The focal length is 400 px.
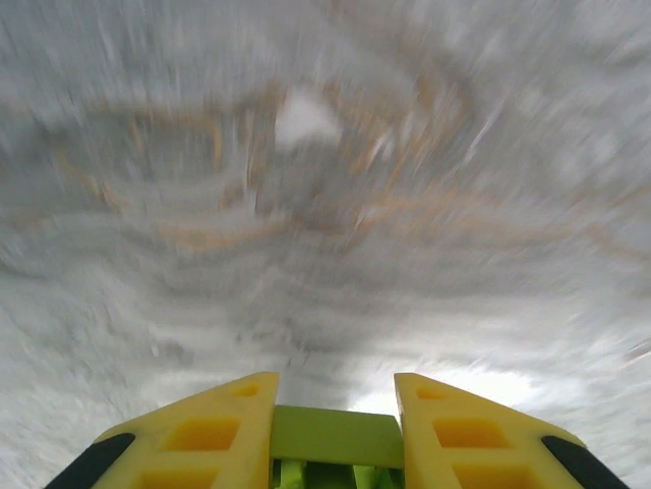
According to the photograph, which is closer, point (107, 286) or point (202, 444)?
point (202, 444)

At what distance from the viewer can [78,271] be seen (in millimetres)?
127

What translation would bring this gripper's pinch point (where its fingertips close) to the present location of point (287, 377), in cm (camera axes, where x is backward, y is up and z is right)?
(-4.2, -1.0, -1.6)

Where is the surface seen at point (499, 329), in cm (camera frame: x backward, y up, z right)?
(-13.9, -3.0, 5.9)

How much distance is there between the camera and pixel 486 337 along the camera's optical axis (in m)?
0.14

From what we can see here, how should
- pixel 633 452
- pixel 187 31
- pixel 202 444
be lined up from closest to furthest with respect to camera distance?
pixel 202 444
pixel 187 31
pixel 633 452

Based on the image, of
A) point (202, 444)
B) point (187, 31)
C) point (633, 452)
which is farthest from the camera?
point (633, 452)

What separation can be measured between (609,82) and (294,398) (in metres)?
0.15

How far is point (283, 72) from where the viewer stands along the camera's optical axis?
0.13 metres

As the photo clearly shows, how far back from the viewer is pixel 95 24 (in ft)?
0.40

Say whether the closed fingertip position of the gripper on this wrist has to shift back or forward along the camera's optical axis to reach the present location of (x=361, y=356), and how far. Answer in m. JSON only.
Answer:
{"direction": "forward", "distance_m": 0.043}

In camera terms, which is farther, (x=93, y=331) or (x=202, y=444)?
(x=93, y=331)

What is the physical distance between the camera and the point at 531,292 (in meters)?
0.14

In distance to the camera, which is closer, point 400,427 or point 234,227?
point 400,427

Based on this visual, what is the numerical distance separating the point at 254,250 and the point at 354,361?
0.166 ft

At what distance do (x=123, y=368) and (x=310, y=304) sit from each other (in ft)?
0.21

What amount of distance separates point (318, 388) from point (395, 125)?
0.302 ft

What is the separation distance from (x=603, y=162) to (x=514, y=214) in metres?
0.04

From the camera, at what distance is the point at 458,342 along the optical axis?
0.454 ft

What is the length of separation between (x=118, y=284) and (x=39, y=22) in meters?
0.08

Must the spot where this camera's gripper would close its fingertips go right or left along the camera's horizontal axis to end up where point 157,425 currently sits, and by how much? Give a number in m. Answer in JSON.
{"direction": "left", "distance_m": 0.030}

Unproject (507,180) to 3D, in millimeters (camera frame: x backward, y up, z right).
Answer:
(-136, 22, 61)

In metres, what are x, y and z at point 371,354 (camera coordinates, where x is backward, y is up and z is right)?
(-0.136, -0.037, 0.014)

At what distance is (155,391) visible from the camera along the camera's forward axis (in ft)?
0.43

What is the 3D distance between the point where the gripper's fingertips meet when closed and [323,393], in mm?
46

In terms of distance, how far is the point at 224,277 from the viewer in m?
0.13

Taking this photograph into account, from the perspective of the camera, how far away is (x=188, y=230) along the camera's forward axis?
0.13 m
